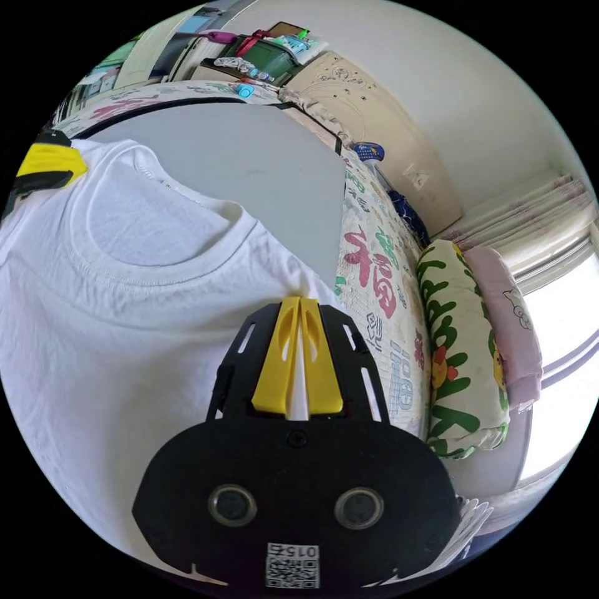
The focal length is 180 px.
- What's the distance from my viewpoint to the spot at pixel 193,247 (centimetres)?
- The spot at pixel 193,247 sits about 13.5 centimetres away.
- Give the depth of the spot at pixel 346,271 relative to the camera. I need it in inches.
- Maybe 12.0 inches.
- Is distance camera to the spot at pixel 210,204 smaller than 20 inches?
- Yes.
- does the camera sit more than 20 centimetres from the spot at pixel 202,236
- No.
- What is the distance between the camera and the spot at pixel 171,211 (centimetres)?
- Looks like 12.3 centimetres.
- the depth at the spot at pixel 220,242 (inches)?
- 5.9 inches from the camera.
